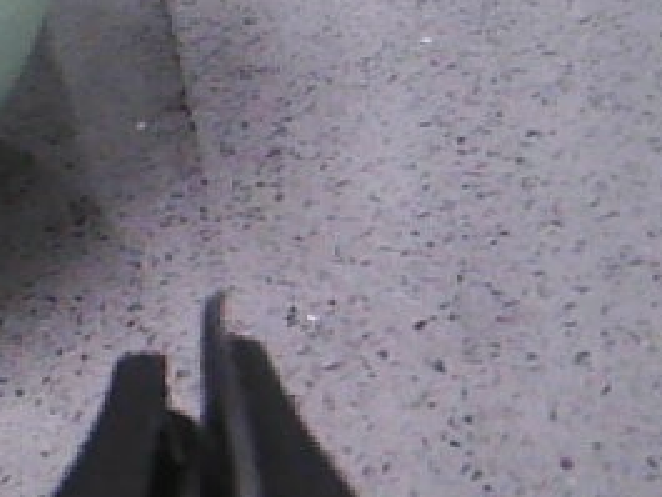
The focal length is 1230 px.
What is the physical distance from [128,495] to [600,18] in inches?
10.00

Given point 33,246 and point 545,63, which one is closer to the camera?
point 33,246

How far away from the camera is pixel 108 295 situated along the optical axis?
0.808 ft

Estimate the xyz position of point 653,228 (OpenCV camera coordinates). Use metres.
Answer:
(0.061, -0.004, 0.247)

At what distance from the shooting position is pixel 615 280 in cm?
23.6

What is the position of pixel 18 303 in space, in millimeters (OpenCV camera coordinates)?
(-63, 11, 247)

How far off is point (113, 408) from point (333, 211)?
16.4 centimetres

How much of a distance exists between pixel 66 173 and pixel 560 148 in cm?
11.2

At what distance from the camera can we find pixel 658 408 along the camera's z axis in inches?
8.28

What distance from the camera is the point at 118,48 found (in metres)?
0.334

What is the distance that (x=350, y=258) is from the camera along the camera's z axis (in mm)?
248

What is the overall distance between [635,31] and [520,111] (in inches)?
1.77

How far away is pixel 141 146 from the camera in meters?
0.290

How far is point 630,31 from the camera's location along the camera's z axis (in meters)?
0.310

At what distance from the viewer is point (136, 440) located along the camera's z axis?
0.310ft

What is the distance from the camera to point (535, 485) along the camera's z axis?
0.656 ft

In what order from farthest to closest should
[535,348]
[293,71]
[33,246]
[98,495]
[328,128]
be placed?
1. [293,71]
2. [328,128]
3. [33,246]
4. [535,348]
5. [98,495]

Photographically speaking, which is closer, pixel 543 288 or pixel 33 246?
pixel 543 288

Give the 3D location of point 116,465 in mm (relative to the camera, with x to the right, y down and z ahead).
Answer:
(-16, 16, 91)

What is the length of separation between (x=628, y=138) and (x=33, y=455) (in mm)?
141

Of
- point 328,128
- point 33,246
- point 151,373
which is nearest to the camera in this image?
point 151,373

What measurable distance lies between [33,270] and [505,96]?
0.381 ft

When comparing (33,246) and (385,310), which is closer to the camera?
(385,310)
